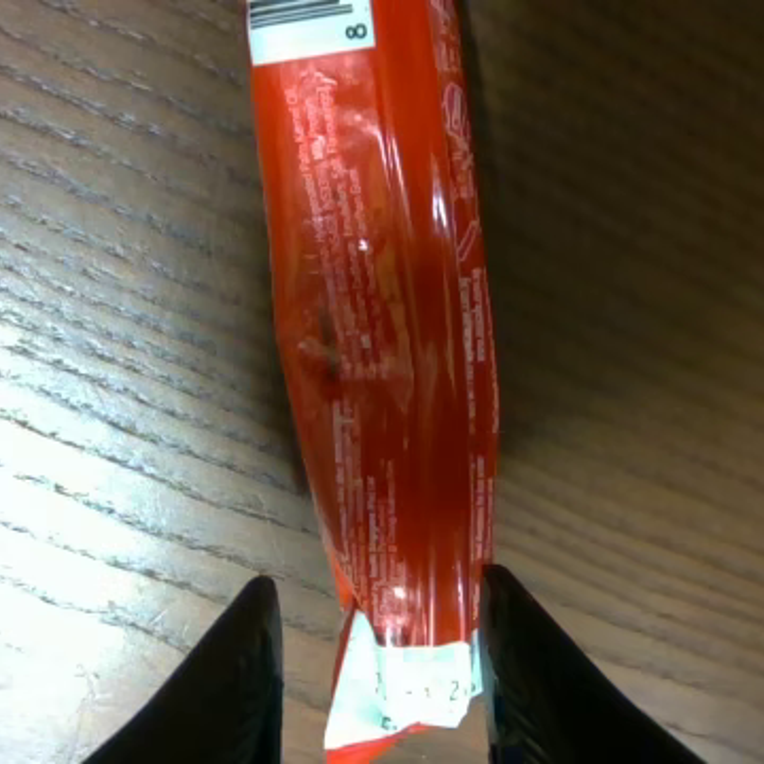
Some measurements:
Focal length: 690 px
Question: If the fingertips moved straight toward the red packet and could travel 10cm, would they reach it?
Options: Yes | No
Answer: Yes

Question: Is the straight-line separation between the barcode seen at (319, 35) and the gripper's fingertips more than 3cm?
Options: Yes | No
Answer: Yes

